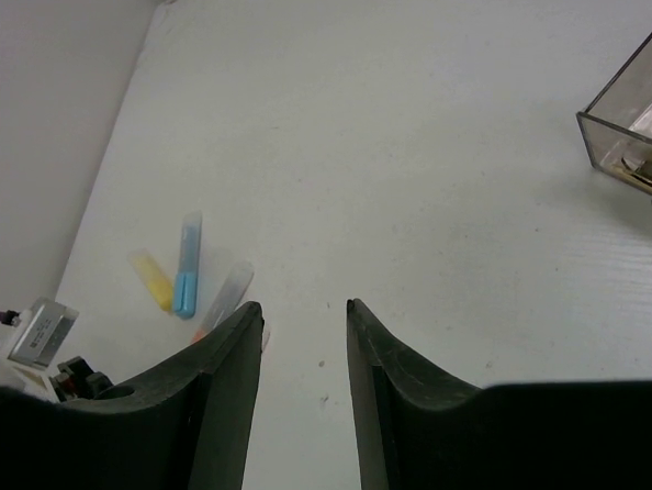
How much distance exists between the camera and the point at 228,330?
4.38 inches

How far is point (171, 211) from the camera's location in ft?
1.728

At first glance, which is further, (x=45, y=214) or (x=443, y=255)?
(x=45, y=214)

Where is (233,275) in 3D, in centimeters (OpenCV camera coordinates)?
(-8.9, 2.9, 41.5)

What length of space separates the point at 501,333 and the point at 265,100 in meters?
0.350

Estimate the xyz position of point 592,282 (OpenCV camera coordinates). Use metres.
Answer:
(0.151, 0.021, 0.246)

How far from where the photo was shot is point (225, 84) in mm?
540

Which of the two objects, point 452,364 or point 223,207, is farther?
point 223,207

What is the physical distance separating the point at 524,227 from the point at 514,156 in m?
0.052

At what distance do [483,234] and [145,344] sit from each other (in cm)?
37.9

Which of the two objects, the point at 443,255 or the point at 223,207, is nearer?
the point at 443,255

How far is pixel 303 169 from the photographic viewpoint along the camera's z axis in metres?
0.412

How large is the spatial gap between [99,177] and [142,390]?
0.709m

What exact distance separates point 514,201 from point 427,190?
6.4 centimetres

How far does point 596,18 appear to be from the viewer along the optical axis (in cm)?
29.1

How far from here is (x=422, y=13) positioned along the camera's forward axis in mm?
383

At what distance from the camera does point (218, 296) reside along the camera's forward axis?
41.1 centimetres

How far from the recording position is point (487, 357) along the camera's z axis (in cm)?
26.6

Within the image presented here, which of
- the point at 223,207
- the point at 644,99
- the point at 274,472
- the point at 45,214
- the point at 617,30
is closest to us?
the point at 644,99

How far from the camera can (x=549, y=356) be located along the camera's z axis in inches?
9.72

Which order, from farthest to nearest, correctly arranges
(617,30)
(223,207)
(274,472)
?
(223,207) > (274,472) > (617,30)

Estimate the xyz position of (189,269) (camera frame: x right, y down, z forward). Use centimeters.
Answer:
(-14.5, 2.6, 45.9)

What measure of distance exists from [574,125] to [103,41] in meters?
0.719
